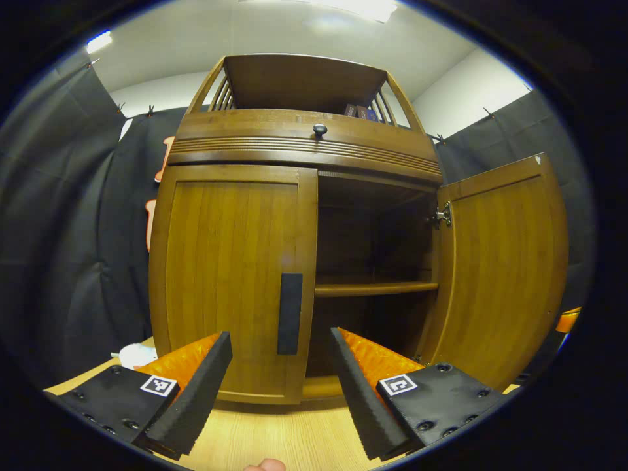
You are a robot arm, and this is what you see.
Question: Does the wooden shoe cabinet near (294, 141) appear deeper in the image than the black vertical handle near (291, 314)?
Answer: yes

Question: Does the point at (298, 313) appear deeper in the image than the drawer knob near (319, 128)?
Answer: no

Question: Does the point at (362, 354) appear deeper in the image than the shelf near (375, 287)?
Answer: no

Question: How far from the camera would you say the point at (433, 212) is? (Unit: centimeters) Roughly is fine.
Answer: 41 centimeters

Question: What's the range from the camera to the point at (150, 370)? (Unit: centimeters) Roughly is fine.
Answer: 6 centimeters

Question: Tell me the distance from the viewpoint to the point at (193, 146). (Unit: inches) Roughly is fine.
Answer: 12 inches

